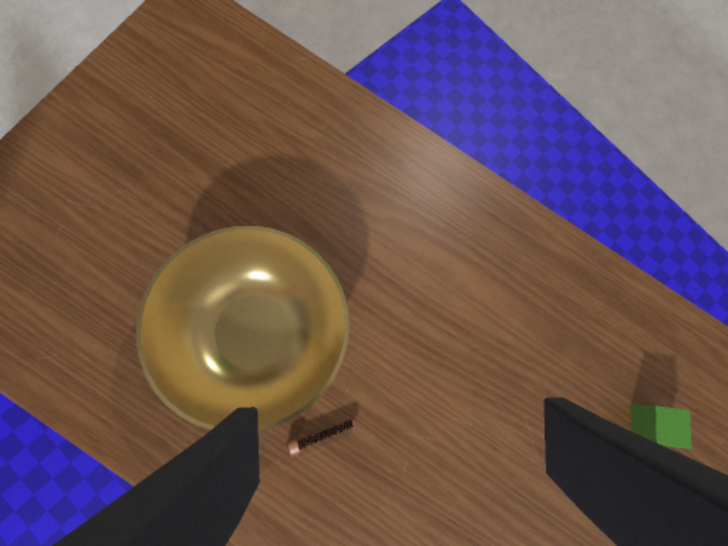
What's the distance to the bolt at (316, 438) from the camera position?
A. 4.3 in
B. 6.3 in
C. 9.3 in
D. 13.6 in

D.

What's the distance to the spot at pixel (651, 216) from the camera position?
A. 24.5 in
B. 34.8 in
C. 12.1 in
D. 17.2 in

D.

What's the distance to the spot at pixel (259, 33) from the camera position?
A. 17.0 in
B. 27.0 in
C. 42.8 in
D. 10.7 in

A.

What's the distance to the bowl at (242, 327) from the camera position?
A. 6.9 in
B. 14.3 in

B.

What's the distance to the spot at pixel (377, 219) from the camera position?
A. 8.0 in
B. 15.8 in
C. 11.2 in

B.

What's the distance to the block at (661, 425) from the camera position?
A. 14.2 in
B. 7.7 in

A.

